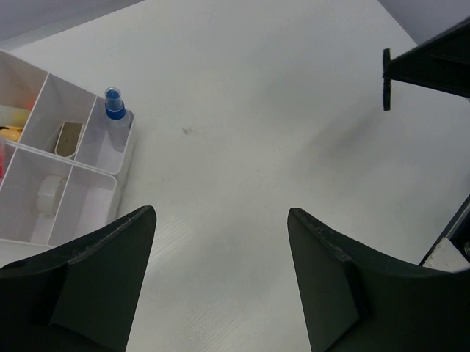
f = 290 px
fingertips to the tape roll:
29.5 cm
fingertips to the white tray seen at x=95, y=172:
25.1 cm
